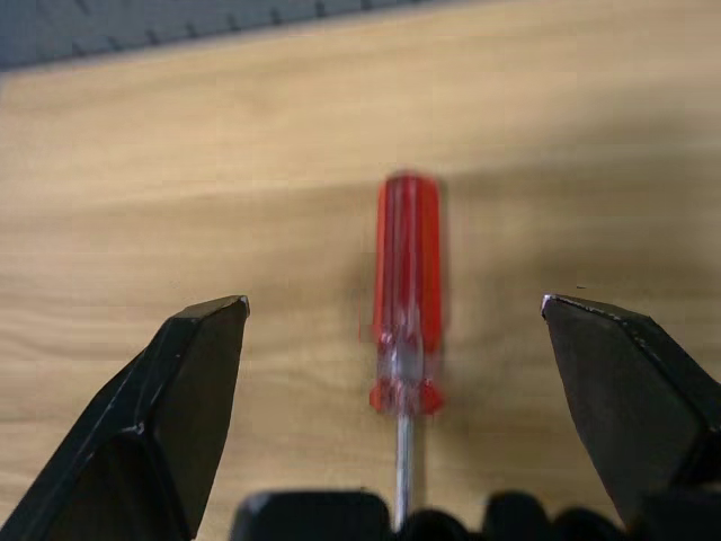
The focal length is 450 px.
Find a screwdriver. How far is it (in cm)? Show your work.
Location: (407, 310)
Opposite edges: (377, 350), (438, 350)
Apparent size = 438 − 377 = 61 px
Physical size ≈ 2.0 cm
Distance = focal length × physical size / apparent size = 450 × 2.0 / 61 = 14.8 cm
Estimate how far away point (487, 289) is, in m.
0.15
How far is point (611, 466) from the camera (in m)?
0.08
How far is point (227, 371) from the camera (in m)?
0.09
